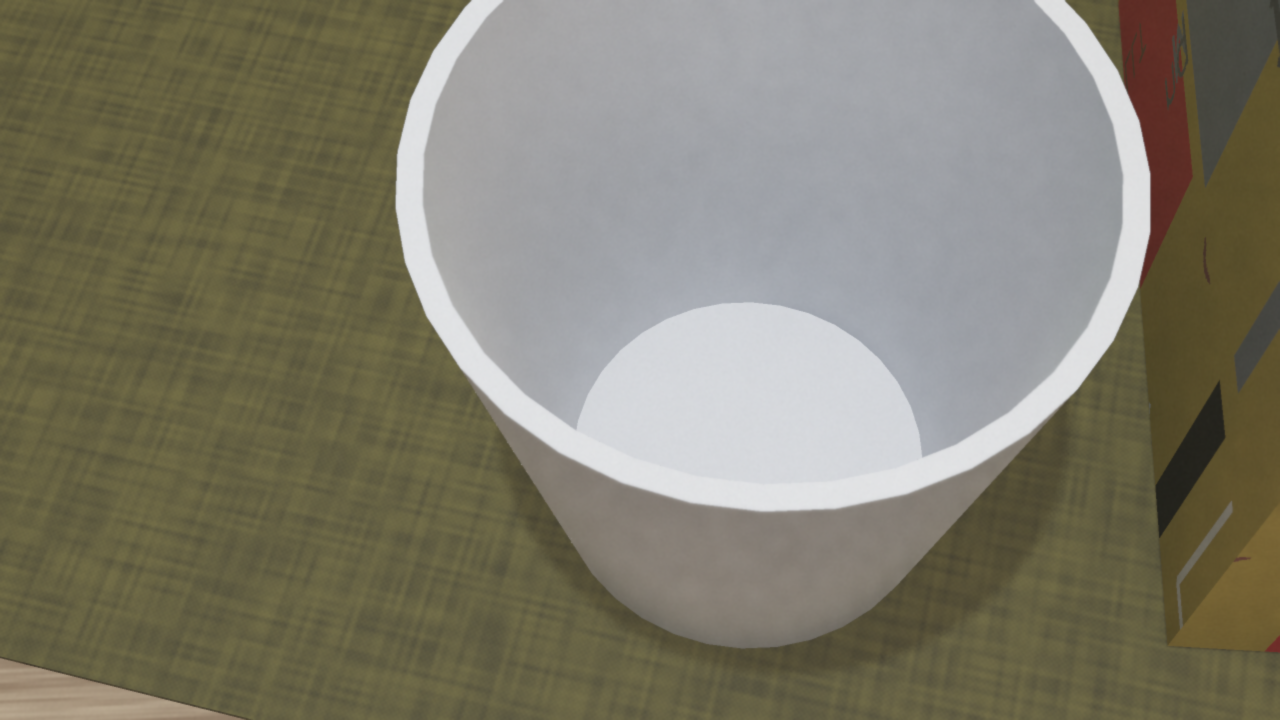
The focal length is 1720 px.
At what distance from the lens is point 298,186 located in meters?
0.296

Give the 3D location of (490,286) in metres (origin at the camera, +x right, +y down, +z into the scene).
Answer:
(-0.019, -0.010, 0.224)

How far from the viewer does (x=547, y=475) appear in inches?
7.86

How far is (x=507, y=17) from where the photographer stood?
21.0 cm

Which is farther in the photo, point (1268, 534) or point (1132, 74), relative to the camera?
point (1132, 74)

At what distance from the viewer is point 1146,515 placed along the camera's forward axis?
26.5cm

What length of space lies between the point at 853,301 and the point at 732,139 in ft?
0.121

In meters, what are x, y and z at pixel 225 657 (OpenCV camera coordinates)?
(-0.062, 0.044, 0.257)

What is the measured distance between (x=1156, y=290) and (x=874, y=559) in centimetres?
8.9

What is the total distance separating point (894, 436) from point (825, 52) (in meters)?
0.065

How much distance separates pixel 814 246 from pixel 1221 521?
0.239 ft

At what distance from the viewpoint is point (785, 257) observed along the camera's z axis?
10.58 inches

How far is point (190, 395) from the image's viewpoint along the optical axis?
27.8cm

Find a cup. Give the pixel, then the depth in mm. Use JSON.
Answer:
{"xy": [770, 275], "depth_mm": 273}

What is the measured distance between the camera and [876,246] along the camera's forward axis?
25.7 centimetres

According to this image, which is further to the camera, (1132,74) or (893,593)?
(1132,74)

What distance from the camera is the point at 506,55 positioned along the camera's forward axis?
21.4 cm

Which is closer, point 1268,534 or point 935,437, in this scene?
point 1268,534
